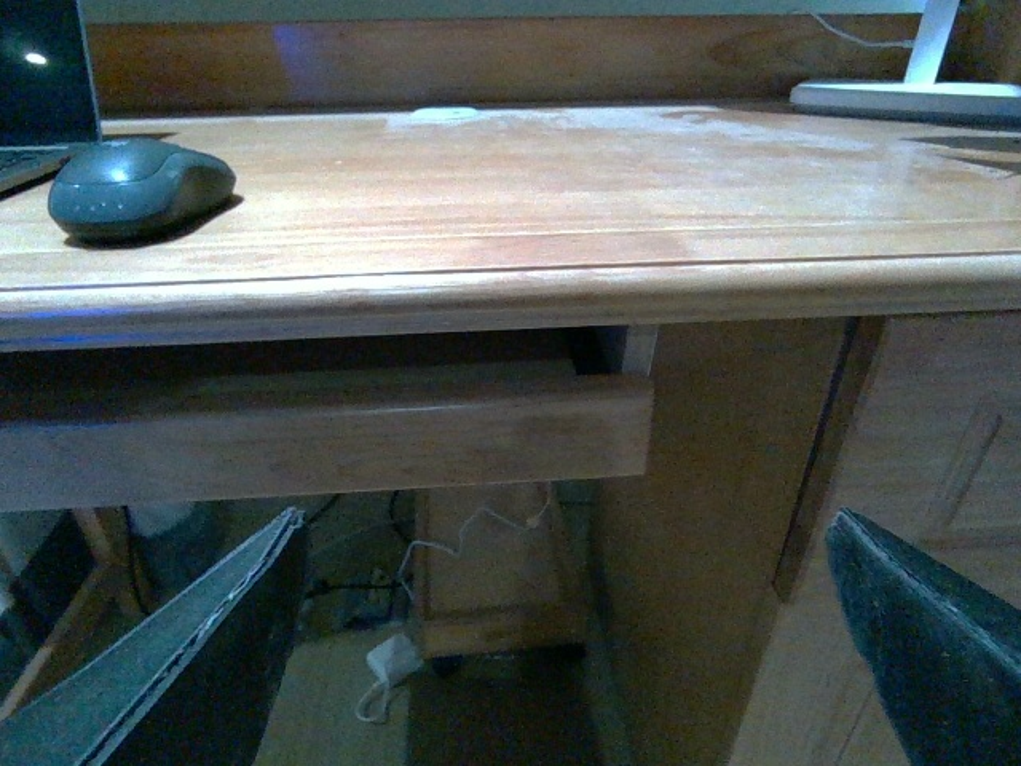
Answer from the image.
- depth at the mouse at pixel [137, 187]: 27.5 cm
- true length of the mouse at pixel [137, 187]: 8.5 cm
